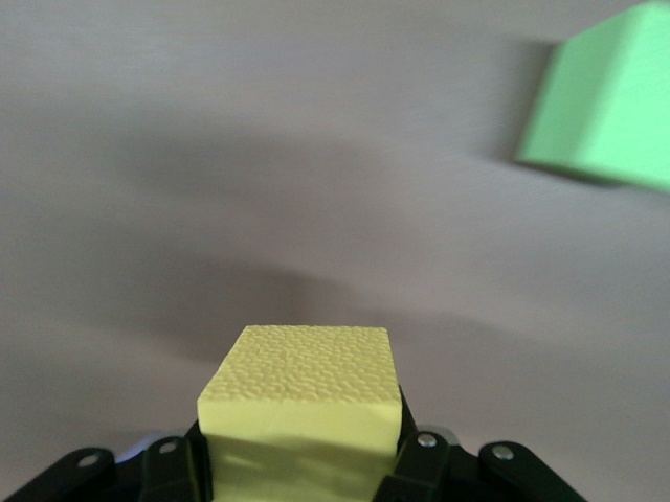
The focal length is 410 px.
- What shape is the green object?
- A rectangular block
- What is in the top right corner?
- It is a light green block, partly cut off by the edge of the photo.
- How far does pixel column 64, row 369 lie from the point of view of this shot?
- 28.1 cm
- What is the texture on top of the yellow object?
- Bumpy and dimpled
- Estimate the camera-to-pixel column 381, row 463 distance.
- 11.8 cm
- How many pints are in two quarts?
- There are four pints in two quarts.
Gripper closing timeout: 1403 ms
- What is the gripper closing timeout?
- The gripper closing timeout is 1403 ms.
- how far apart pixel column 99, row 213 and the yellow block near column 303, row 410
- 20.1 cm
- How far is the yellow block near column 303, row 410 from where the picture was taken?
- 11.7 cm
